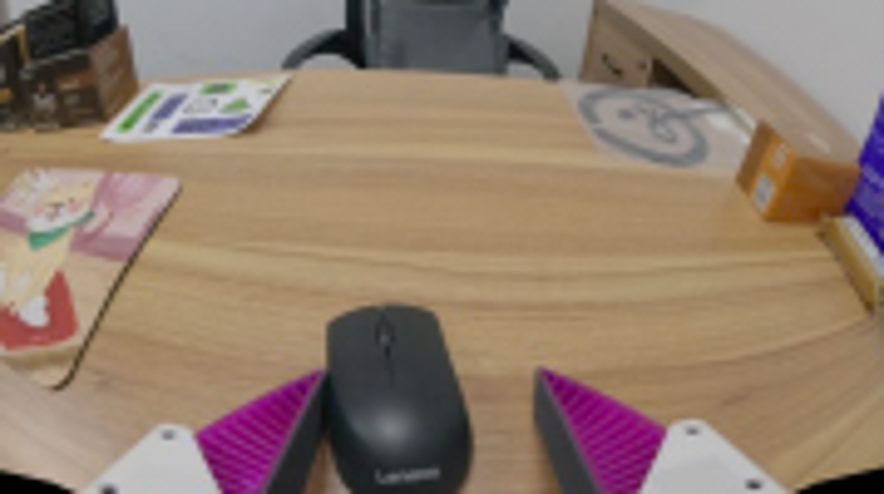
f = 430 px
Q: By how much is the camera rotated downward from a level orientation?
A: Approximately 45 degrees.
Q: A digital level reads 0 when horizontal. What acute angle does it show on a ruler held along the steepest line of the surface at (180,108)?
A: Approximately 1 degree.
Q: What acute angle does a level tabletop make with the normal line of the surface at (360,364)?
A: Approximately 72 degrees.
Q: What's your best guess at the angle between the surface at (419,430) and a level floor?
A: Approximately 19 degrees.
